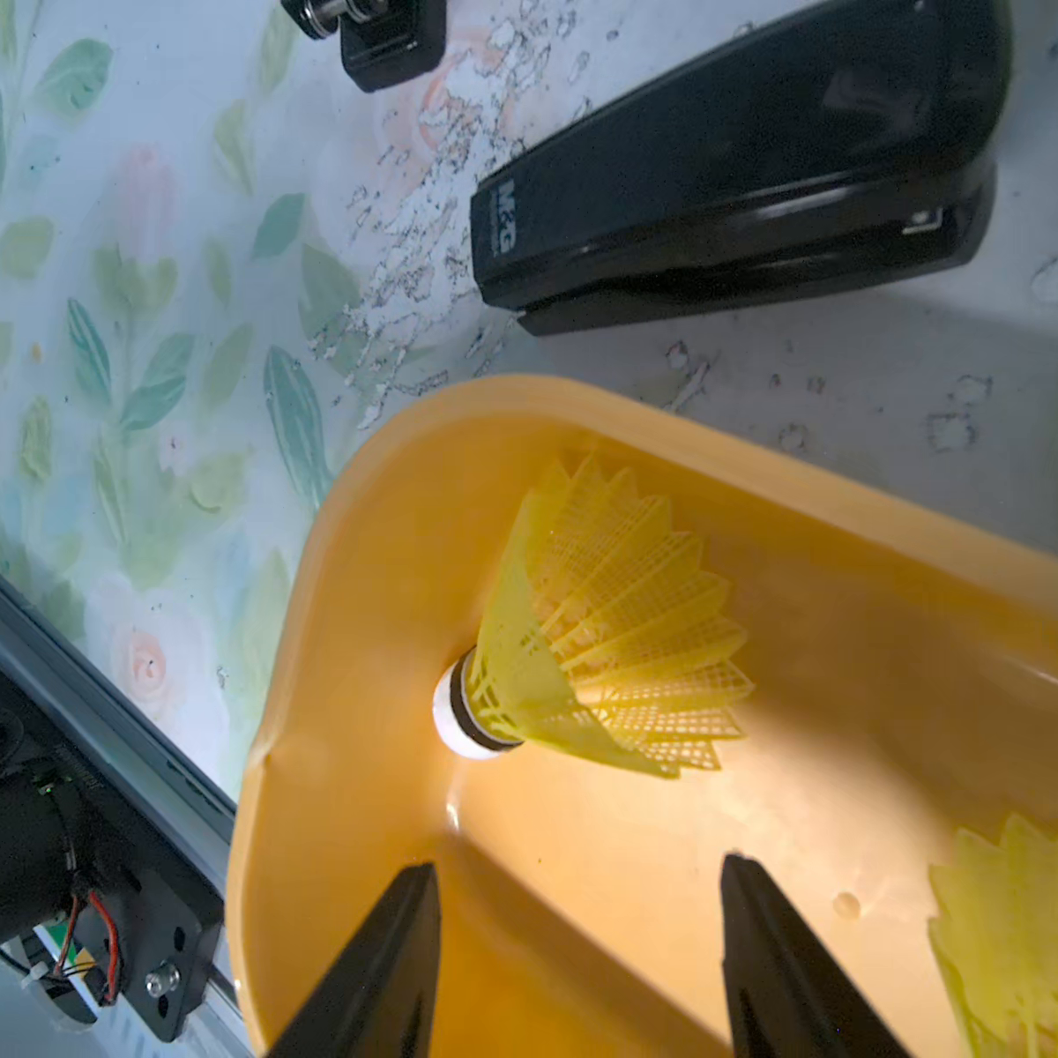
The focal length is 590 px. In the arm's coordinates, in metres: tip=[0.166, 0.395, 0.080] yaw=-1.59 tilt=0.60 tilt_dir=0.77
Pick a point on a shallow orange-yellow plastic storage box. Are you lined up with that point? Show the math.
Shallow orange-yellow plastic storage box: pixel (901, 659)
Where the gripper would land if lowered straight down: (673, 734)
Offset right in the picture ≈ 0.052 m
Offset up in the picture ≈ 0.024 m
Picture right, in the arm's axes = (cos(yaw), sin(yaw)) = (cos(-1.59), sin(-1.59)) = (-0.019, -1.000)
Picture up, in the arm's axes = (-sin(yaw), cos(yaw)) = (1.000, -0.019)
Move = offset right · picture right + offset up · picture up = 0.052 · (-0.019, -1.000) + 0.024 · (1.000, -0.019) = (0.023, -0.052) m
Goal = tip + move = (0.166, 0.395) + (0.023, -0.052) = (0.189, 0.343) m
Distance to move = √(0.023² + (-0.052)²) = 0.057 m
Lined up (within 0.02 m)? 0.057 ≥ 0.02, so no
